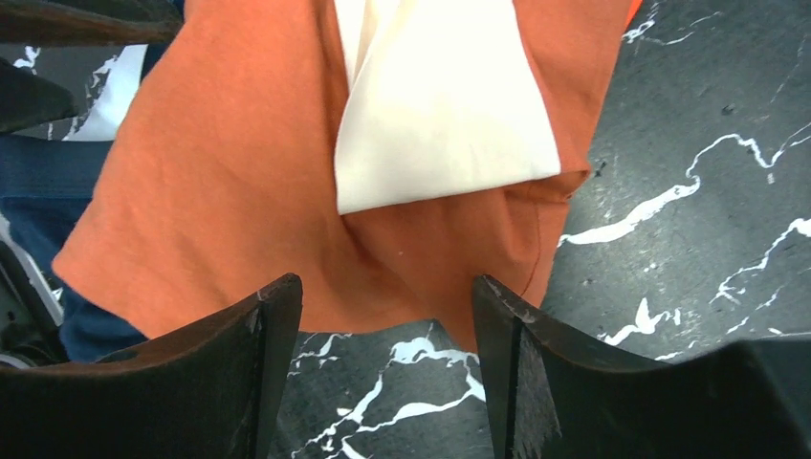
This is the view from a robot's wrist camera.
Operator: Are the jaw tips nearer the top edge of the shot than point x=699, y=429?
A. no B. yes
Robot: B
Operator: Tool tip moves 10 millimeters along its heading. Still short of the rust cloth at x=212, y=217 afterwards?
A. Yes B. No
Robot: A
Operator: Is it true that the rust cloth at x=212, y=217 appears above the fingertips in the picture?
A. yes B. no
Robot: A
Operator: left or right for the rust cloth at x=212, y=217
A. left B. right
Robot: A
